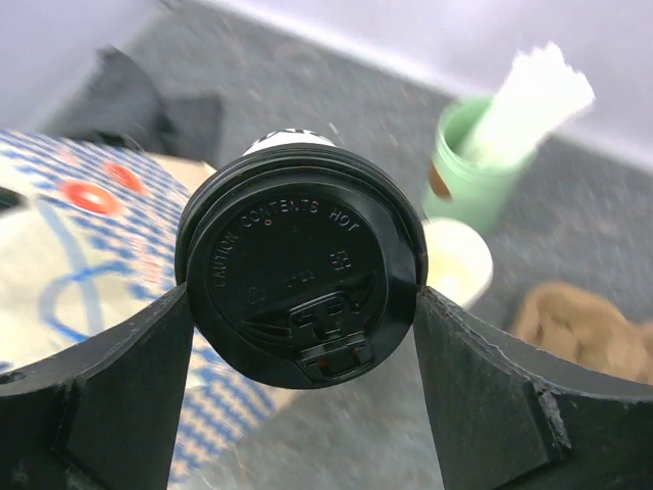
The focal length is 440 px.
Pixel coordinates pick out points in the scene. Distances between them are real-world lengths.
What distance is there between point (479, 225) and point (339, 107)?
1.001 ft

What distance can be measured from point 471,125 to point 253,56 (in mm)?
450

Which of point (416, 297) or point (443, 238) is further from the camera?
point (443, 238)

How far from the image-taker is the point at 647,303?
557 mm

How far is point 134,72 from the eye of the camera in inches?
29.99

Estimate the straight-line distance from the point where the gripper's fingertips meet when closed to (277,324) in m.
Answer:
0.014

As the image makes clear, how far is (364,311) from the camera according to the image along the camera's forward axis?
0.491 ft

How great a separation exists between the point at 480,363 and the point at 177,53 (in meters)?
0.883

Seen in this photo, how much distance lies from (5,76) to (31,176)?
0.611m

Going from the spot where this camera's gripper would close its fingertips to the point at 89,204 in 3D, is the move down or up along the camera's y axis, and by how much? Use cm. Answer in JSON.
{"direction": "up", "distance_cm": 4.7}

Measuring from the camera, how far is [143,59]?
2.692ft

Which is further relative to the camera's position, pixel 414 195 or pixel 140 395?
pixel 414 195

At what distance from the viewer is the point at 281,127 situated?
72.2cm

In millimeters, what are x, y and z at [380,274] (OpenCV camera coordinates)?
(17, 10, 146)

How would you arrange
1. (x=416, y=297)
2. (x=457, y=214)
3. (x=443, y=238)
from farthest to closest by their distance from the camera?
1. (x=457, y=214)
2. (x=443, y=238)
3. (x=416, y=297)

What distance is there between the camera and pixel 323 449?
1.664 ft

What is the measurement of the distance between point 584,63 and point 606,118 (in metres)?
0.095

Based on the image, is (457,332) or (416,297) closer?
(457,332)

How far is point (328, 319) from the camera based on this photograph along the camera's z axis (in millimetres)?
150

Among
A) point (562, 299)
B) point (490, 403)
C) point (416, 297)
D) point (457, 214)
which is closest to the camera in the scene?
point (490, 403)

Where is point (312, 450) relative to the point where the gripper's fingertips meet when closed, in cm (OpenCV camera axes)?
(-0.9, 22.0, 35.8)

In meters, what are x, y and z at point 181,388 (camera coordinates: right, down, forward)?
(-0.042, 0.041, 0.125)

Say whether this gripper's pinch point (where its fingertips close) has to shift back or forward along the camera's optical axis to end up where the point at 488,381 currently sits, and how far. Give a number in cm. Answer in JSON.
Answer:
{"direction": "back", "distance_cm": 6.2}

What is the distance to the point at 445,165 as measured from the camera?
51.4 cm

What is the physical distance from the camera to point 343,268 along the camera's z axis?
14.5cm

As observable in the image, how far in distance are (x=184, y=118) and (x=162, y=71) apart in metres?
0.157

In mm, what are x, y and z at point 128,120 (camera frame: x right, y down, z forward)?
(-281, -176, 612)
